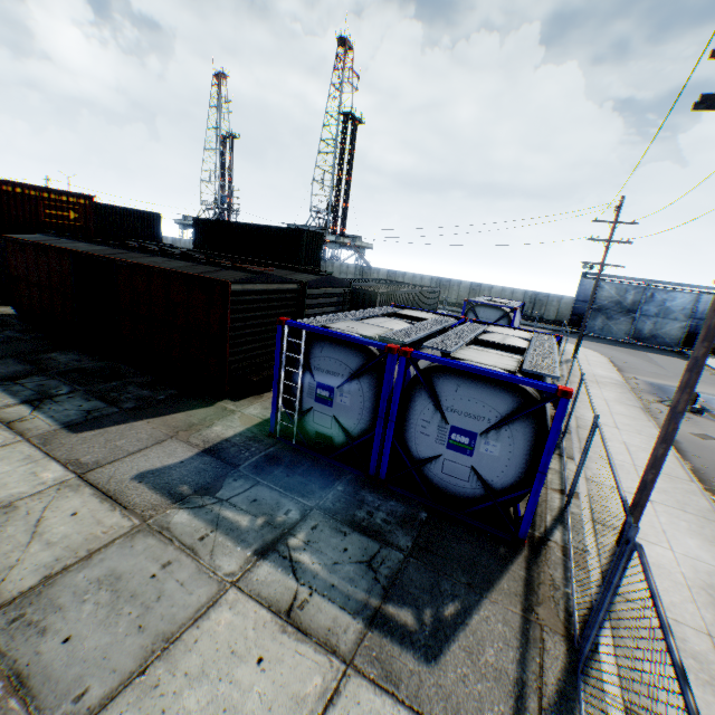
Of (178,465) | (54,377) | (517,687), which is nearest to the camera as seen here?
(517,687)

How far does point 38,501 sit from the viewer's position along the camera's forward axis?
600 centimetres

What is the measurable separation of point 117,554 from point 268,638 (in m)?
2.62

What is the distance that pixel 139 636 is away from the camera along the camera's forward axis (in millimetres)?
4230

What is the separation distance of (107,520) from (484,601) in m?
6.04

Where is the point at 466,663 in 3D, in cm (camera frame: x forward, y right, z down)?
(442, 135, 378)

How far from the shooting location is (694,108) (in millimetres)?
5383

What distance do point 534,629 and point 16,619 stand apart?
657 centimetres

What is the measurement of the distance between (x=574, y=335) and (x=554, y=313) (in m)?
4.51

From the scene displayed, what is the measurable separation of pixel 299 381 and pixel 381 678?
5383 millimetres

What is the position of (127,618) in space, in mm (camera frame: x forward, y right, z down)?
(4406, -2830, 3215)

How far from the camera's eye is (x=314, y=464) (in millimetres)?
8094

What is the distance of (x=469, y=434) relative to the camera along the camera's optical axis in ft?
21.5

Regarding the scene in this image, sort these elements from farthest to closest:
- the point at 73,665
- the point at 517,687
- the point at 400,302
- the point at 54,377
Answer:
the point at 400,302
the point at 54,377
the point at 517,687
the point at 73,665

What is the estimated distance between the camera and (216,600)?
4766 millimetres

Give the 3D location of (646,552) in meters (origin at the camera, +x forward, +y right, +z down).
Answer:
(6.75, 5.45, 3.68)

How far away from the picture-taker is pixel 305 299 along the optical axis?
1266 centimetres

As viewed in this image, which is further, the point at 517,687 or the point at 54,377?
the point at 54,377

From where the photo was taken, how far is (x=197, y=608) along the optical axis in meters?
4.63

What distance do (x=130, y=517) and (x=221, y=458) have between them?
83.4 inches

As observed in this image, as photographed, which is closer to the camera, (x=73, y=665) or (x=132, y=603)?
(x=73, y=665)

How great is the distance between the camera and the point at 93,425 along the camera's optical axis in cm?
844

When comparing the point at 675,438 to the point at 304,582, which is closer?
the point at 304,582
